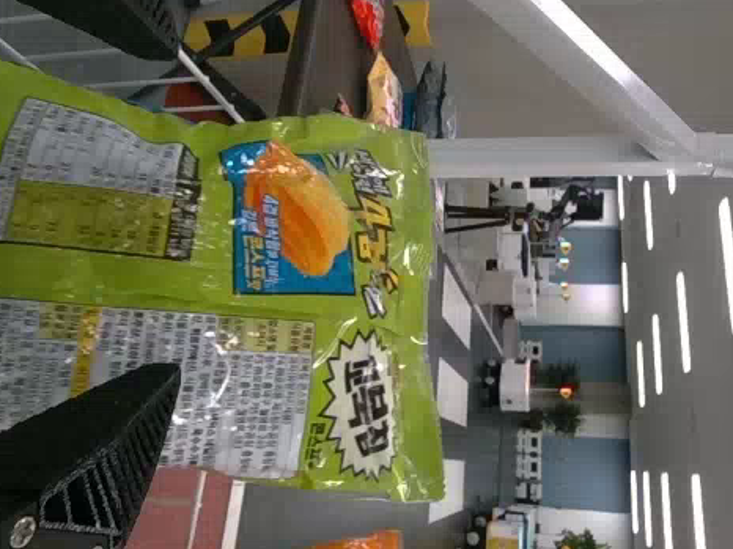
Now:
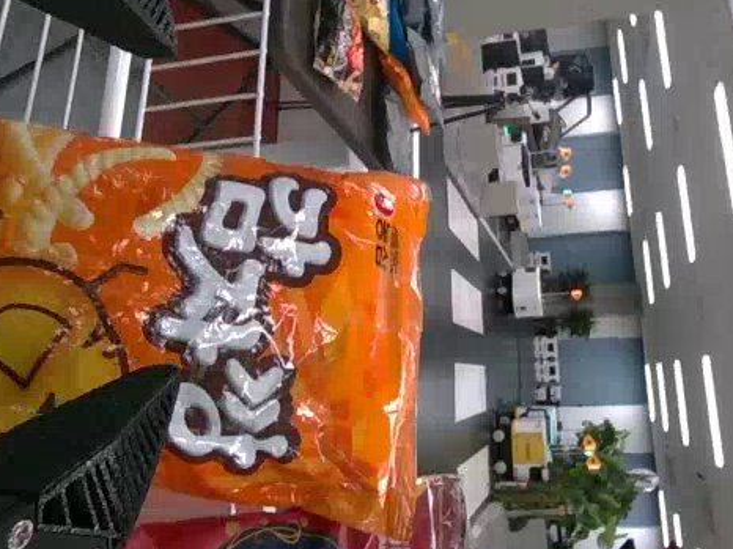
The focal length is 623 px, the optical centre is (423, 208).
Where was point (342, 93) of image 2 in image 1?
hidden
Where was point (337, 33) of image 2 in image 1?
hidden
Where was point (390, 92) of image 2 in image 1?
hidden
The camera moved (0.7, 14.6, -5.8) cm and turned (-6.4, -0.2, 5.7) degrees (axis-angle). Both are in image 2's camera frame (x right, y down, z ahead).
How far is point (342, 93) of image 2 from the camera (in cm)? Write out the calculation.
In image 1: hidden, so can't triangulate
Depth by eye ≈ 125.4 cm
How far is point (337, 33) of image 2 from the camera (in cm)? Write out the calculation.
In image 1: hidden, so can't triangulate
Depth by eye ≈ 113.7 cm
